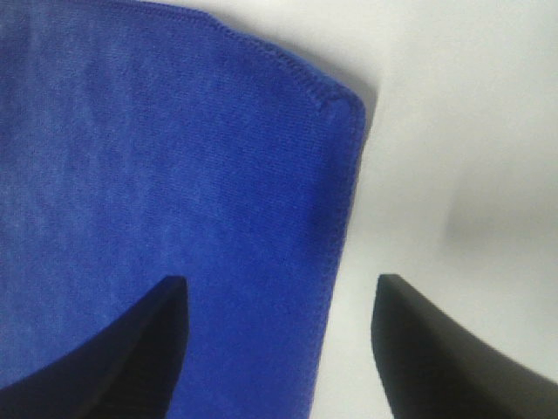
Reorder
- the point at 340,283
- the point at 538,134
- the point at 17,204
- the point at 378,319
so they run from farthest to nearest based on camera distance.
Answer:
1. the point at 17,204
2. the point at 340,283
3. the point at 538,134
4. the point at 378,319

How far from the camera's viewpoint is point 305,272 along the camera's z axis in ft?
0.59

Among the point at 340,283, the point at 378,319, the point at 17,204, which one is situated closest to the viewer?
the point at 378,319

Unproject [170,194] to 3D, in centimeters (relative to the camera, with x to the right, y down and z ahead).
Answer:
(-5.0, 0.0, 19.9)

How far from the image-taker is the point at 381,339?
0.370 feet

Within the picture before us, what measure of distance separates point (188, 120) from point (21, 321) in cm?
18.1

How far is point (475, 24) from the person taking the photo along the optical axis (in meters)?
0.15

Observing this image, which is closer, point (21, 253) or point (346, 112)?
point (346, 112)

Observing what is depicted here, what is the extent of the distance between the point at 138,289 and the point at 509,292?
0.17 meters

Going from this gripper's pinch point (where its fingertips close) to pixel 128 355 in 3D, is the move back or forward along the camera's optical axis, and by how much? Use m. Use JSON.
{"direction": "back", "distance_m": 0.043}

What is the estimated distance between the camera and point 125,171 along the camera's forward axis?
0.21 m

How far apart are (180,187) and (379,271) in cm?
9.4

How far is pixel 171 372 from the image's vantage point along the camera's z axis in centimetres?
10.5

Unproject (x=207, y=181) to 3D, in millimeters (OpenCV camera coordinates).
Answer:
(-31, -5, 190)

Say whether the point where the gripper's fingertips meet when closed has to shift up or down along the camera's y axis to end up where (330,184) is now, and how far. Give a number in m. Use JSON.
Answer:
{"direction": "up", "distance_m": 0.035}

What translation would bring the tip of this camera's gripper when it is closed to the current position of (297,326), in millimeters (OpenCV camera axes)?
(8, 25, 65)

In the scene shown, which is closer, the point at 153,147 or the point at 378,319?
the point at 378,319

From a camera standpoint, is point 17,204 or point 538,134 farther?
point 17,204

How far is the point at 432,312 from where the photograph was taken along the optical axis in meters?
0.10

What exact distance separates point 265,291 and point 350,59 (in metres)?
0.10

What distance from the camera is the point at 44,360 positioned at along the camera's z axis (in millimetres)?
265

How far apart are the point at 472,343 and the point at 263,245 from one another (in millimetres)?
109

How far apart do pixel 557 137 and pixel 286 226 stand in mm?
99

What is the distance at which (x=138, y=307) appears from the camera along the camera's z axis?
0.10 m

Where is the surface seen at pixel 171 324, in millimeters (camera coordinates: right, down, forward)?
(-25, 31, 103)

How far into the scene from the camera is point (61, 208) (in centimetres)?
23.3

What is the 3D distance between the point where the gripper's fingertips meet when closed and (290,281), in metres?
0.06
